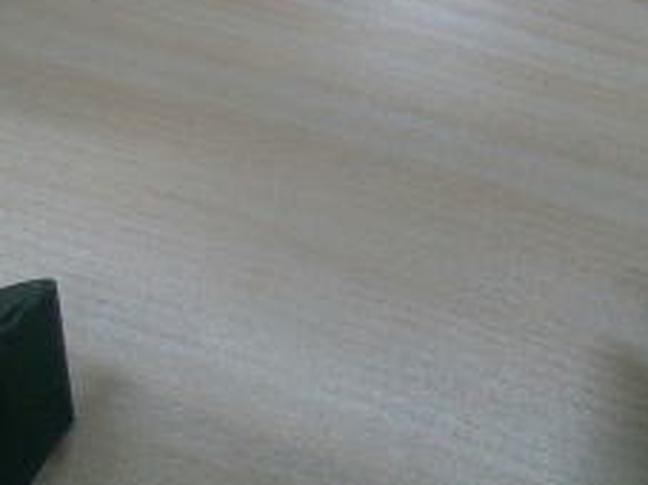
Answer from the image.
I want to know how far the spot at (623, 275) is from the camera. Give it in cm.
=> The camera is 11 cm from the spot at (623, 275).
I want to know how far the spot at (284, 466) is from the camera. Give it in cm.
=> The camera is 10 cm from the spot at (284, 466).
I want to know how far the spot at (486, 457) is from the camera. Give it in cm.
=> The camera is 10 cm from the spot at (486, 457).
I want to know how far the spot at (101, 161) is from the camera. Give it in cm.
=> The camera is 12 cm from the spot at (101, 161).
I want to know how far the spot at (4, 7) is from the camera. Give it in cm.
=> The camera is 14 cm from the spot at (4, 7).
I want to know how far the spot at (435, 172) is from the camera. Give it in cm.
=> The camera is 12 cm from the spot at (435, 172).
